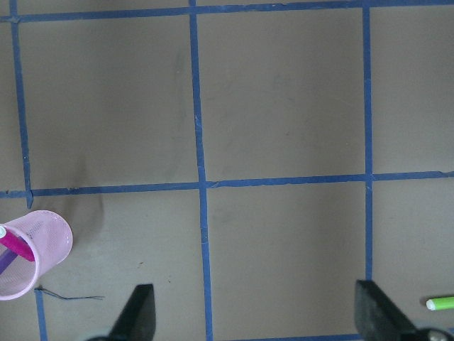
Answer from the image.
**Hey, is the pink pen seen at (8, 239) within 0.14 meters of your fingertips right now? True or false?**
false

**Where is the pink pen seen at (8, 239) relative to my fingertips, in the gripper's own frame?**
left by 0.261 meters, down by 0.039 meters, forward by 0.208 meters

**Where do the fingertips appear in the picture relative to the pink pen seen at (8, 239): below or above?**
below

